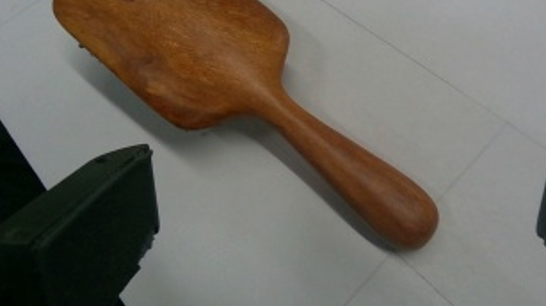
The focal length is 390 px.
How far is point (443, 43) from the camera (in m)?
0.23
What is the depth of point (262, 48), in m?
0.20
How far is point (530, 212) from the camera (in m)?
0.19
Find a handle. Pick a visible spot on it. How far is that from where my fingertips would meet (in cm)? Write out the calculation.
Where the fingertips would meet: at (341, 161), depth ≈ 11.2 cm
Handle: at (388, 200), depth ≈ 17.6 cm
Ahead = object depth − fingertip depth = 17.6 − 11.2 = 6.4 cm
Right of the fingertips ≈ 2.7 cm
Down from the fingertips ≈ 2.2 cm
Straight-line distance = √(ahead² + right² + down²) = √(6.4² + 2.7² + 2.2²) = 7.3 cm
